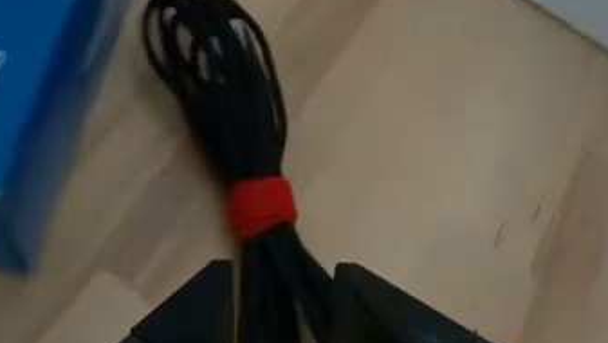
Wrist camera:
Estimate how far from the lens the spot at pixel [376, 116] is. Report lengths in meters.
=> 0.243 m.
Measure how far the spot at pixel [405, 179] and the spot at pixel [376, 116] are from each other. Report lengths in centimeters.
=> 2.9 cm.
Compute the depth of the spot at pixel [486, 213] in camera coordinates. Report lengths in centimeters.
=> 23.9 cm.
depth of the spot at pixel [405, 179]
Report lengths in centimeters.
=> 23.4 cm.
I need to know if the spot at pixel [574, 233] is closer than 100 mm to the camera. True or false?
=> False.
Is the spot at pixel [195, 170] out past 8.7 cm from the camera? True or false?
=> True.
